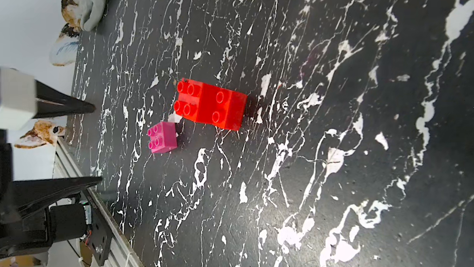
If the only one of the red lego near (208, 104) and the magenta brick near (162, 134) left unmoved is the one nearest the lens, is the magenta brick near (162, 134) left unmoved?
no
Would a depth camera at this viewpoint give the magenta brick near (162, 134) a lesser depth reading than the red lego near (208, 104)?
no
